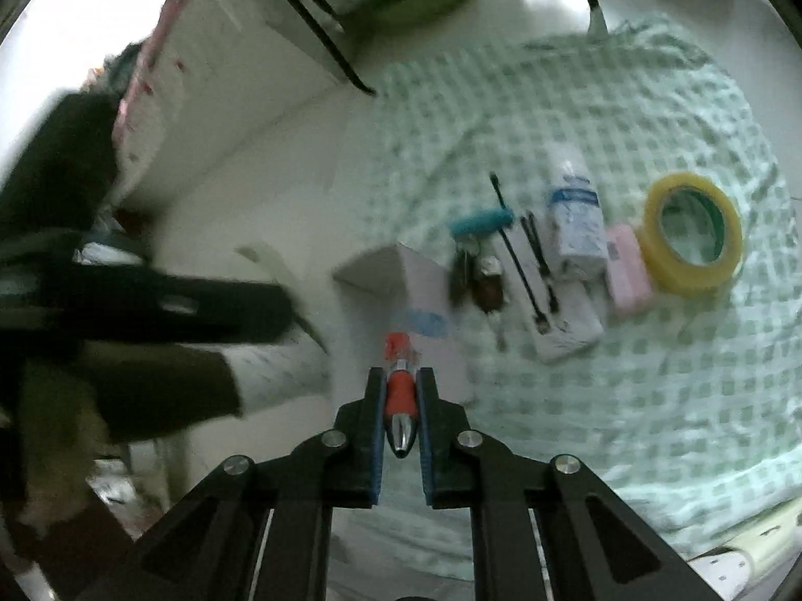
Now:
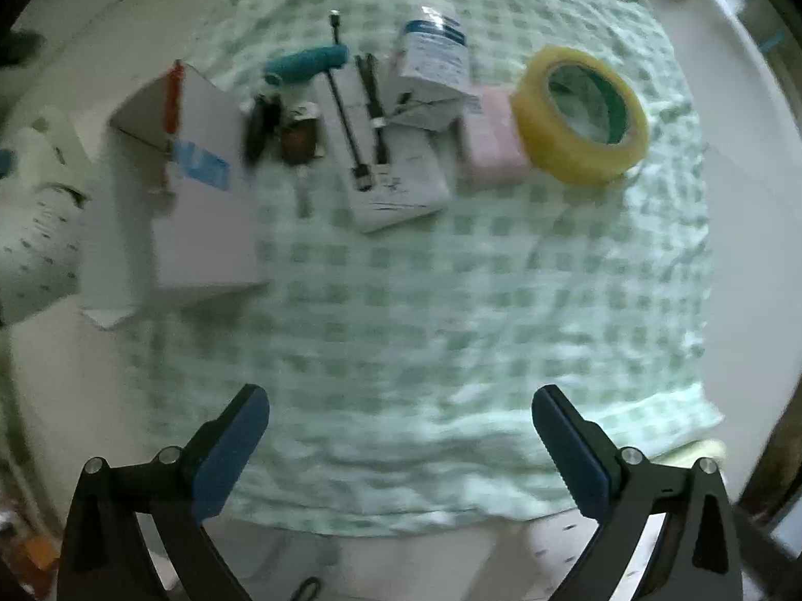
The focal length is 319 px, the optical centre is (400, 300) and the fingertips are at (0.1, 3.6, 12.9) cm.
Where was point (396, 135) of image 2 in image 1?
[562, 288]
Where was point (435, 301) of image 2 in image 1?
[594, 408]
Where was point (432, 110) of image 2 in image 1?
[584, 268]
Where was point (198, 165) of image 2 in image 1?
[426, 324]
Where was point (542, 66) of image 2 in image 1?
[655, 202]
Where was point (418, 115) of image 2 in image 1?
[575, 273]
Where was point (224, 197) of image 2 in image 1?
[445, 343]
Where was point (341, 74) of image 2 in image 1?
[512, 234]
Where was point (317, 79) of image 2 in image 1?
[494, 238]
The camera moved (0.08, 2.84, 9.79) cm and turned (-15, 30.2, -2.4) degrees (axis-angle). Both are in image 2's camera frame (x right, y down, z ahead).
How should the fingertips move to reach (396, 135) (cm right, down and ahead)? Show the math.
Same point in image 1: (562, 288)
Lens distortion: too large to triangulate
Estimated depth ~ 19.5 cm
Right of the camera ~ -0.3 cm
Down from the camera ~ -11.2 cm
Offset = (right, down, depth) - fingertips = (-0.3, -11.2, 19.5) - (0.1, 3.6, 12.9) = (-0.4, -14.8, 6.6) cm
Between the fingers? no
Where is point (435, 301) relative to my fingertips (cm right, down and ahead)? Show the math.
Same point in image 1: (594, 408)
Lens distortion: too large to triangulate
Estimated depth ~ 21.8 cm
Right of the camera = (x - centre x) * depth / focal length = (435 - 400) * 21.8 / 319 = 2.4 cm
Down from the camera = (y - centre y) * depth / focal length = (301 - 300) * 21.8 / 319 = 0.1 cm
Offset = (right, down, depth) - fingertips = (2.4, 0.1, 21.8) - (0.1, 3.6, 12.9) = (2.3, -3.5, 8.9) cm
Between the fingers? no
